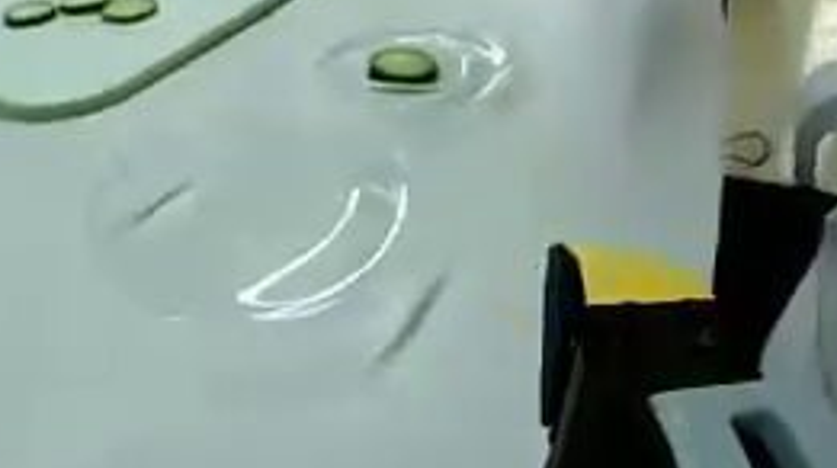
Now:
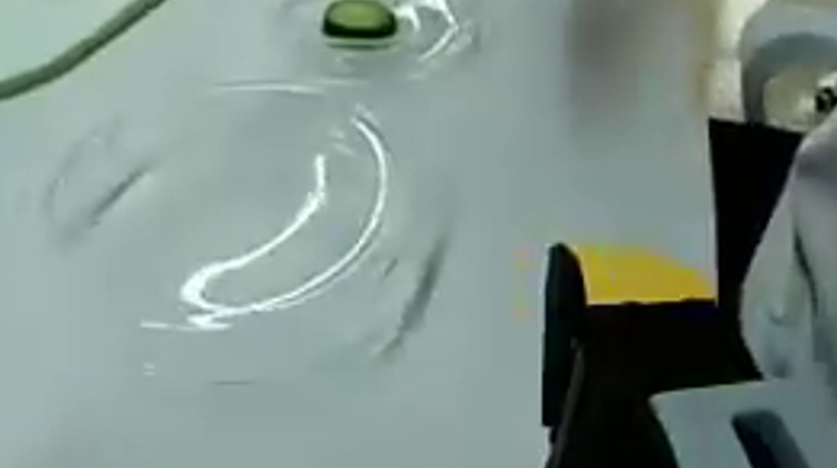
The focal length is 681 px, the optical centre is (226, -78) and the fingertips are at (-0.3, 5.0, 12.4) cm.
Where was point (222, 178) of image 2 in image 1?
[253, 201]
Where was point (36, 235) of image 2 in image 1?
[77, 248]
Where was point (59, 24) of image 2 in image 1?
[125, 55]
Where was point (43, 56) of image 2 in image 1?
[107, 83]
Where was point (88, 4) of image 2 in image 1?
[154, 39]
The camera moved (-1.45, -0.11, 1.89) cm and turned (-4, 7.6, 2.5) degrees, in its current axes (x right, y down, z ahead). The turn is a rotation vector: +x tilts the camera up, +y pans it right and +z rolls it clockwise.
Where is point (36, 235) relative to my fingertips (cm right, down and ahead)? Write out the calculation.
In image 1: (77, 248)
Lens distortion: too large to triangulate
Depth ≈ 18.4 cm
Right of the camera ≈ -5.7 cm
Down from the camera ≈ 9.4 cm
Offset = (right, down, depth) − fingertips = (-5.7, 9.4, 18.4) − (-0.3, 5.0, 12.4) = (-5.4, 4.4, 6.0) cm
Is that point where the fingertips would close? no
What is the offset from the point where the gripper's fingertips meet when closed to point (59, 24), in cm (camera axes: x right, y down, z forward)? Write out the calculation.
In image 1: (125, 55)
Lens distortion: too large to triangulate
Depth ≈ 30.4 cm
Right of the camera ≈ -7.7 cm
Down from the camera ≈ 4.7 cm
Offset = (right, down, depth) − fingertips = (-7.7, 4.7, 30.4) − (-0.3, 5.0, 12.4) = (-7.4, -0.3, 18.0) cm
Is that point where the fingertips would close? no
